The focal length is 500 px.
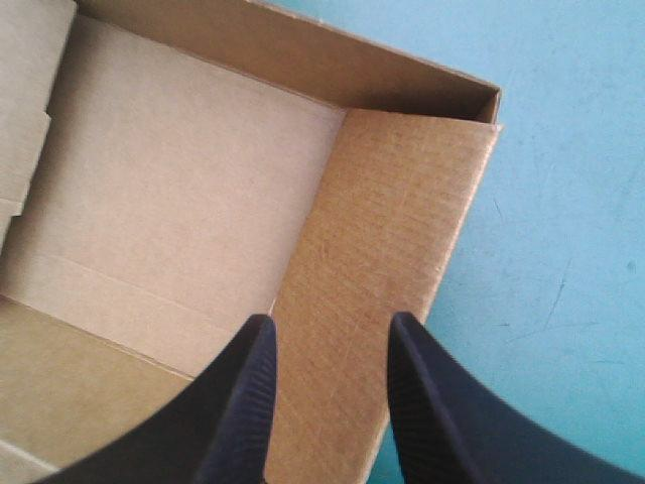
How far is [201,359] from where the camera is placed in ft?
0.958

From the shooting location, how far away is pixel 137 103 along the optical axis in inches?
11.45

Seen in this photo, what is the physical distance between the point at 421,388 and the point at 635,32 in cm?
26.8

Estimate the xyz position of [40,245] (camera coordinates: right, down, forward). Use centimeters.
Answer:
(-16.7, 1.6, 29.9)

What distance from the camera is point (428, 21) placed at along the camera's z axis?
0.277 meters

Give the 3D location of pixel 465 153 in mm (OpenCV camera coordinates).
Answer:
(49, -22, 169)

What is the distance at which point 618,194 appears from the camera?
271 millimetres

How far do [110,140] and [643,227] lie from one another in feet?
0.988

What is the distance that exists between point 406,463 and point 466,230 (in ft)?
0.635

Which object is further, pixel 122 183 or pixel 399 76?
pixel 122 183

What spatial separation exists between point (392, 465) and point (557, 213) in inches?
6.57

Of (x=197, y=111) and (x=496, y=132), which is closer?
(x=496, y=132)

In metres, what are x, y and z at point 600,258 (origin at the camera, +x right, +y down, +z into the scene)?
(0.151, 0.022, 0.272)

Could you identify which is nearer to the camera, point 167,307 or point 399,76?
point 399,76

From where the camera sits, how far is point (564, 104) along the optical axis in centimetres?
27.2

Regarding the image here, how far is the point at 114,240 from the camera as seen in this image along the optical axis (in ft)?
0.968

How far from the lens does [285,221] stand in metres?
0.286

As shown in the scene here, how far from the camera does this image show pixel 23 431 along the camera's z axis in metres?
0.217

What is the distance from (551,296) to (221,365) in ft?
0.766

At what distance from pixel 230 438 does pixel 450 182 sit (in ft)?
0.400

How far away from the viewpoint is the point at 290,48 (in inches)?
8.65
